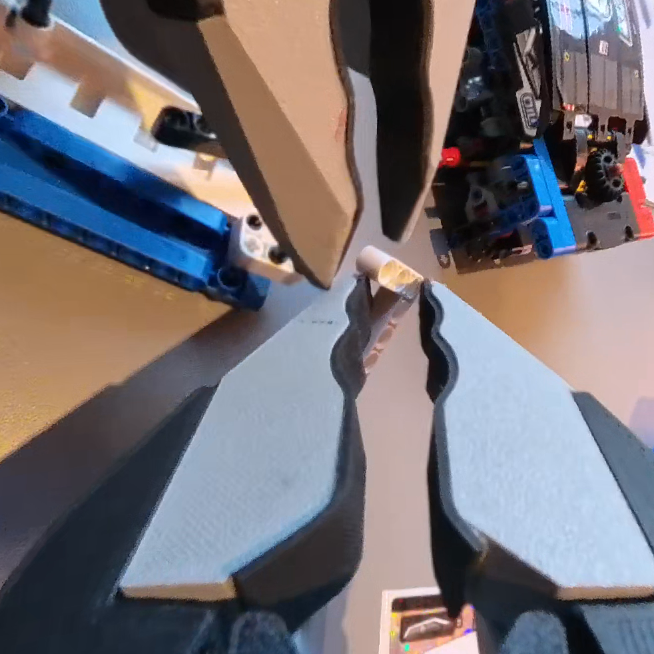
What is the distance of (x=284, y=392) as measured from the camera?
96mm

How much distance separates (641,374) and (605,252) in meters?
0.073

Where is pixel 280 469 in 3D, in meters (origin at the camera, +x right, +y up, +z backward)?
(-0.006, -0.021, -0.081)

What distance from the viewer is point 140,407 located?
14.8 centimetres

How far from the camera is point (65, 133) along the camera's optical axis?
0.147m

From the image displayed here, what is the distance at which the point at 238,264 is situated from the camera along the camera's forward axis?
0.529 feet

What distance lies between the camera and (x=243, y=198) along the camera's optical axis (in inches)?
6.65

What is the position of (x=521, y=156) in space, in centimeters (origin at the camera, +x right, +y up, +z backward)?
(7.1, 6.1, -18.6)

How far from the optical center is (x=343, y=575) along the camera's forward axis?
78 mm

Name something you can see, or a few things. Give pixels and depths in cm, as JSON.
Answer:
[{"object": "white beam", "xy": [383, 286], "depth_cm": 13.5}]

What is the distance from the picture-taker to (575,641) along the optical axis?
2.26 inches

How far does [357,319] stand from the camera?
0.119m
